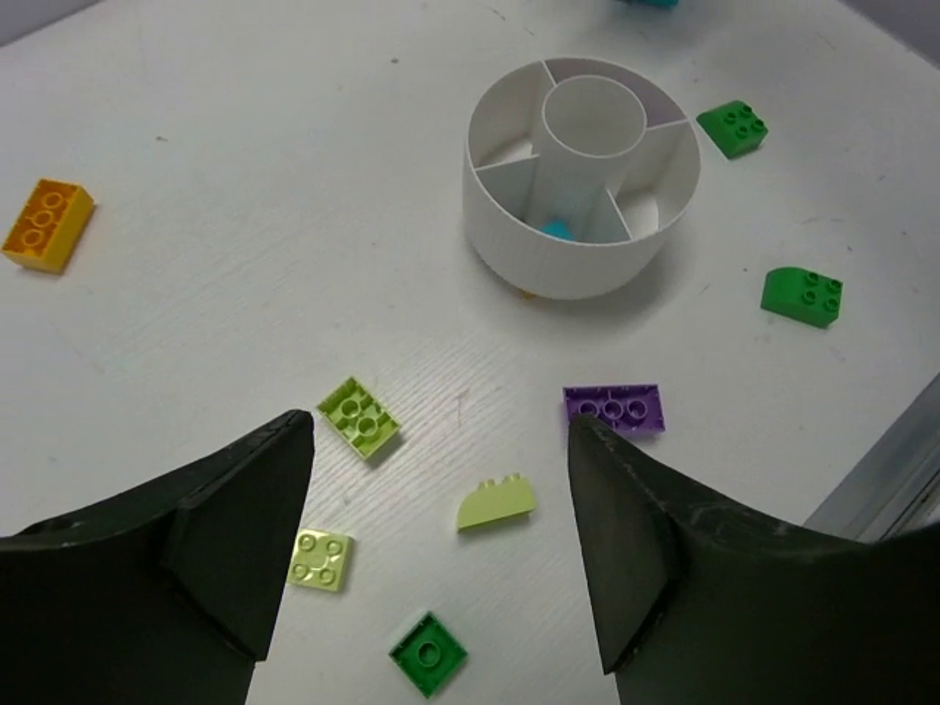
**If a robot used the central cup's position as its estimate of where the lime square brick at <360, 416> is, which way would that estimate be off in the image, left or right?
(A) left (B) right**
B

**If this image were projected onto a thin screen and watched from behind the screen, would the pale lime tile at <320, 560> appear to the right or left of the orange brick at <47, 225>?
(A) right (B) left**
B

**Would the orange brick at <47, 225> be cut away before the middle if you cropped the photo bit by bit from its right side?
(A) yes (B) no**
B

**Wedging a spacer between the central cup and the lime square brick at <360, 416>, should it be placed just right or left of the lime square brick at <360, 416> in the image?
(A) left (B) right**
B

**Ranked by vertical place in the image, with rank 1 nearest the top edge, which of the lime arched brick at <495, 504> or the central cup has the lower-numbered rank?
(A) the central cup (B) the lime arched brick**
A

